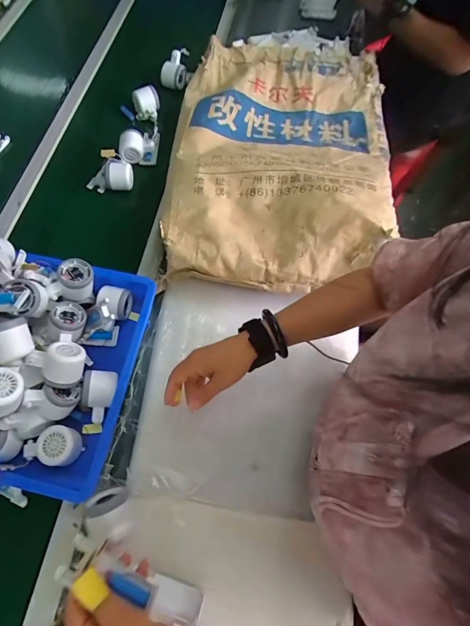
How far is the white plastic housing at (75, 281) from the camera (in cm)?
58.4
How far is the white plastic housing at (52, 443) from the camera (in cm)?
52.3
